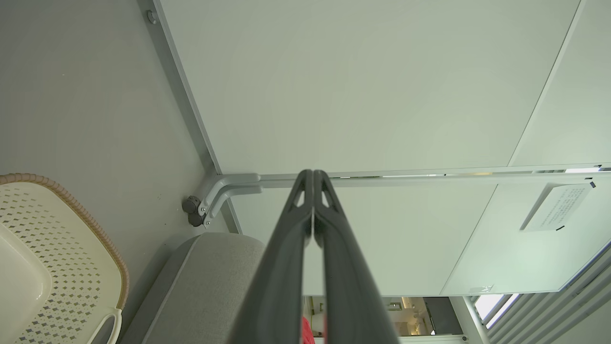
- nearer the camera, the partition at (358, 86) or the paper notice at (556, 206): partition
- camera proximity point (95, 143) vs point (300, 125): point (95, 143)
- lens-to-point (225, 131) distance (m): 0.857
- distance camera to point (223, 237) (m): 0.710
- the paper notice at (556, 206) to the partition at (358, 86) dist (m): 1.085
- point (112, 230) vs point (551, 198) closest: point (112, 230)
